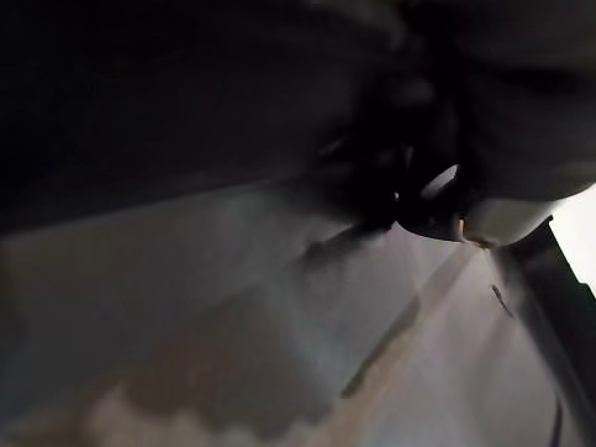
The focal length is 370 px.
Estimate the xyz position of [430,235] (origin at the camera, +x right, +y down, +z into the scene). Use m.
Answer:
(0.049, 0.005, 0.141)

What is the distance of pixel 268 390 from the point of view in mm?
91

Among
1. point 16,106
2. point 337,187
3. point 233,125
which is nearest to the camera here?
point 16,106

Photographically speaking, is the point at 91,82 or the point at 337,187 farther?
the point at 337,187

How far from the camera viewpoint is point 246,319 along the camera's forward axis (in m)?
0.096

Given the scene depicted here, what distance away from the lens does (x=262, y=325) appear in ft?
0.326

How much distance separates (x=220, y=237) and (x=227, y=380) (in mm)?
35

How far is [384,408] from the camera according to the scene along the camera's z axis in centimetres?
11.8

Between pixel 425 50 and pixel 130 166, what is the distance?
2.53 inches

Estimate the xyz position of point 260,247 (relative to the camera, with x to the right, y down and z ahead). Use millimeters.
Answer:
(-11, 7, 106)

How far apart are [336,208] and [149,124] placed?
6.9 cm

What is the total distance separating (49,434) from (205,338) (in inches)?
1.30

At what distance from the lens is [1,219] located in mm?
67

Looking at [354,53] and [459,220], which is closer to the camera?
[354,53]

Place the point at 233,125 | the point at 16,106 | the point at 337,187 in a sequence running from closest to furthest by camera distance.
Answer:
the point at 16,106 < the point at 233,125 < the point at 337,187

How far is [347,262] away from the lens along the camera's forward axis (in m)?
0.131

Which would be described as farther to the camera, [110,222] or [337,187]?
[337,187]

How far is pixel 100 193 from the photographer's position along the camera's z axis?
0.080m

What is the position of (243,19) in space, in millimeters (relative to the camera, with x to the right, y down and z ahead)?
(-10, -38, 71)

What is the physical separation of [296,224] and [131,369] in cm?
6.2

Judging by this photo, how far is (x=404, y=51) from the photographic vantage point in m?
0.071

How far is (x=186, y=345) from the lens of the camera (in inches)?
3.24

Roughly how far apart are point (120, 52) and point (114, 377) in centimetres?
6.3
